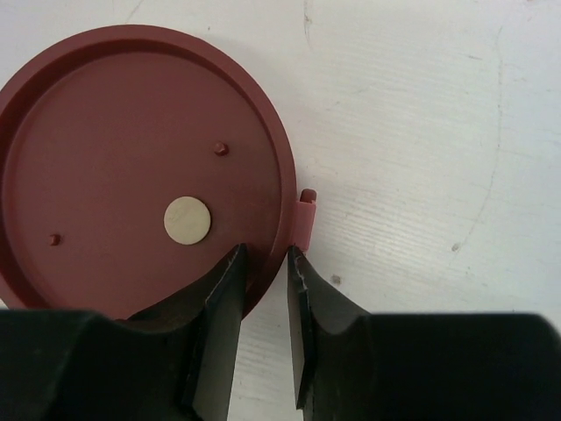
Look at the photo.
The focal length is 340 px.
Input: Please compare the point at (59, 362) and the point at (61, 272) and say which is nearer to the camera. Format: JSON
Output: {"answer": "point at (59, 362)"}
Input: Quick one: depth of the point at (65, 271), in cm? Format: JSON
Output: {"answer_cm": 15.8}
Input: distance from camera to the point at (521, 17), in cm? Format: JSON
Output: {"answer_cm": 20.5}
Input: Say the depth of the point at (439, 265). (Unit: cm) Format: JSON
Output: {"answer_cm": 20.5}
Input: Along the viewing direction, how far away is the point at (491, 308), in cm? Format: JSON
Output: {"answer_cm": 20.3}
